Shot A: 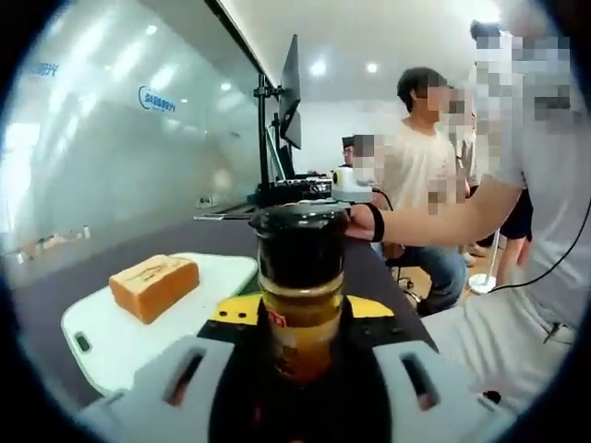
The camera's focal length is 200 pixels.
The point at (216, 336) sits 64 mm from the camera.
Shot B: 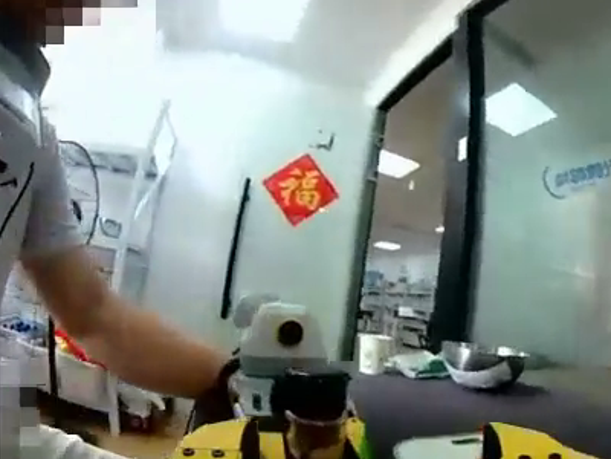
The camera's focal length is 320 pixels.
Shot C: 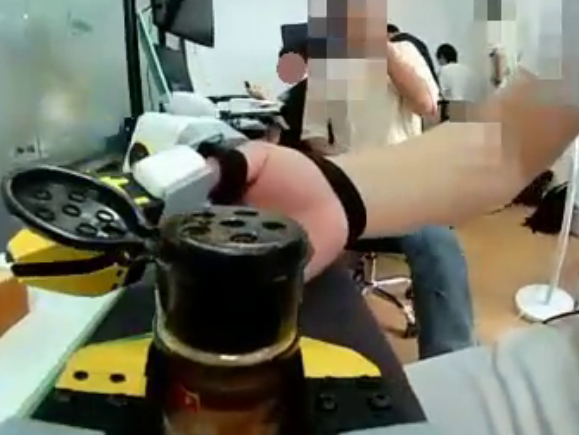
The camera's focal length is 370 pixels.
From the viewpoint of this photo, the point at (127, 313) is 235 mm away.
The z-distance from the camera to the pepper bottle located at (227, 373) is 78 mm.
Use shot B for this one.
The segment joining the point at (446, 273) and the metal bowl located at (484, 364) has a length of 443 mm.
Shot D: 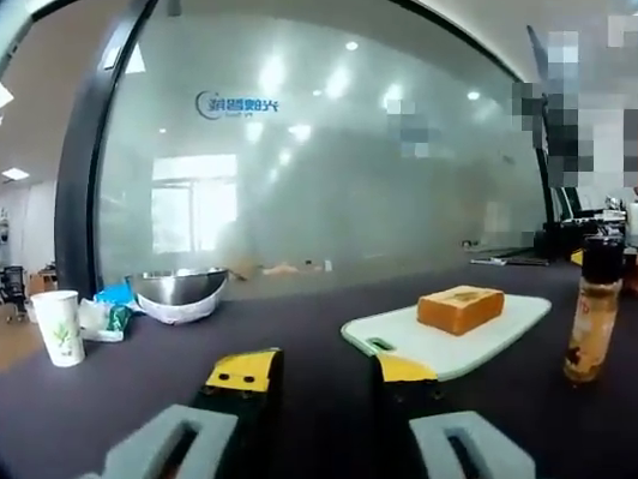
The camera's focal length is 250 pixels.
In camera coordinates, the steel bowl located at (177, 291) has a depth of 352 mm.
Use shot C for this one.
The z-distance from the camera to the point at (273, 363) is 84 mm.
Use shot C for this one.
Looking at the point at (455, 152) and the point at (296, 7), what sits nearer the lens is the point at (455, 152).
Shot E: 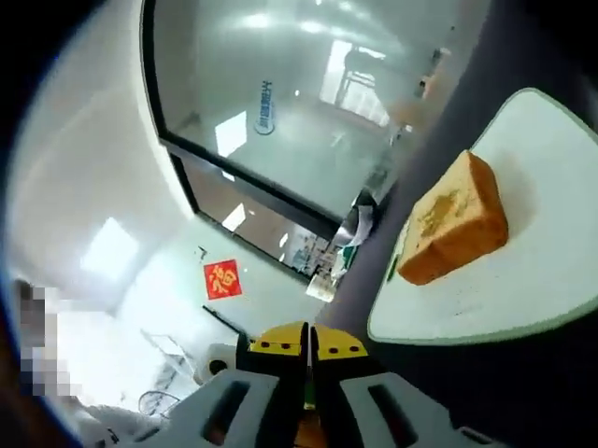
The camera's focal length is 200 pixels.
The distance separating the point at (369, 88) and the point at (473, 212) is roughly 522 mm.
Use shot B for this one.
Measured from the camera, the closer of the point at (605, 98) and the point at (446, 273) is the point at (605, 98).
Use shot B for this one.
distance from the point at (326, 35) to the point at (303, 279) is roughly 1101 mm
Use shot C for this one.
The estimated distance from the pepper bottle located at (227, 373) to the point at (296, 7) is 3148 mm.
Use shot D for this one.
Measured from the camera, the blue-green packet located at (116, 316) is 308 mm away.
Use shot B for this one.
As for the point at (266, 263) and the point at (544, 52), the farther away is the point at (266, 263).
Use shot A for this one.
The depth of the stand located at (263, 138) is 951 mm.
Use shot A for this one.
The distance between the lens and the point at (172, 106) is 647 mm.
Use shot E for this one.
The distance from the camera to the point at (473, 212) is 84 mm.
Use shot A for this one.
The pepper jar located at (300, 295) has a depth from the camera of 71 mm.
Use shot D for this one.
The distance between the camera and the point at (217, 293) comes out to 404 mm.
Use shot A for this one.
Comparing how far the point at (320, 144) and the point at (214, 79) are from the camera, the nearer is the point at (214, 79).
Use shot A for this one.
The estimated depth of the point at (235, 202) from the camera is 1364 mm.
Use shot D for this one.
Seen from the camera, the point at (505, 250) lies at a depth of 1064 mm.
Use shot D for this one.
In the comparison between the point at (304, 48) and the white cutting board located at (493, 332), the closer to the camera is the white cutting board located at (493, 332).
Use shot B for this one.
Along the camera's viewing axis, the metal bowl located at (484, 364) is 520 mm out.
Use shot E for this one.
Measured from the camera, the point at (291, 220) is 1014 mm away.
